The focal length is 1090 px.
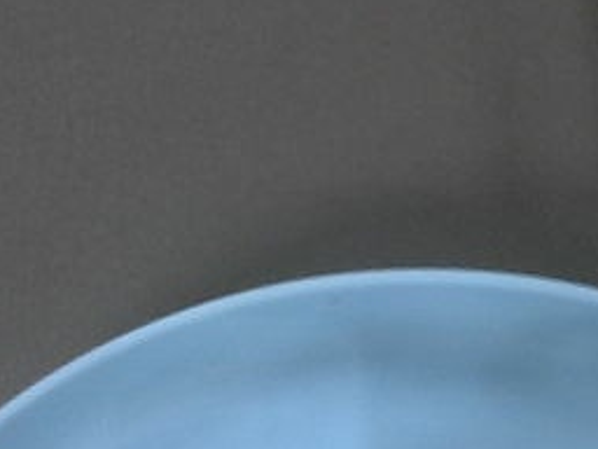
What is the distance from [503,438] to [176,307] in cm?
5.1

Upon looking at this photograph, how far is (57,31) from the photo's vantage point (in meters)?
0.161

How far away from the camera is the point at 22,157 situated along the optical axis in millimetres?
162

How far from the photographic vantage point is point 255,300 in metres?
0.144

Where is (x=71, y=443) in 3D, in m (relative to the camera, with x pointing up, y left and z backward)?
(-0.030, 0.031, -0.152)

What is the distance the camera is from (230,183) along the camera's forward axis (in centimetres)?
15.8

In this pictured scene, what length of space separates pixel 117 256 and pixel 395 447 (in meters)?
0.049

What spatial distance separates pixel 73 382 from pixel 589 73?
8.2cm

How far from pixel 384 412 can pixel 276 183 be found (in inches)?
1.42

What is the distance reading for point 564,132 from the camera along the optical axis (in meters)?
0.151

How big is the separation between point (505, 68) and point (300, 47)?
0.029 m

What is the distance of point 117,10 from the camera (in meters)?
0.159

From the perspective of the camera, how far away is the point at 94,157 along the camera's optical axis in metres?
0.161

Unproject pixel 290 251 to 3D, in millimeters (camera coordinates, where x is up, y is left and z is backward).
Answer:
(-4, 1, -157)

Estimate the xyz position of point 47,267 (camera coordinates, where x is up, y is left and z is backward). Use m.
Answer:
(-0.006, 0.037, -0.163)

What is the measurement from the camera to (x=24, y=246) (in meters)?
0.163

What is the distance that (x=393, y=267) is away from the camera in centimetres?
15.5
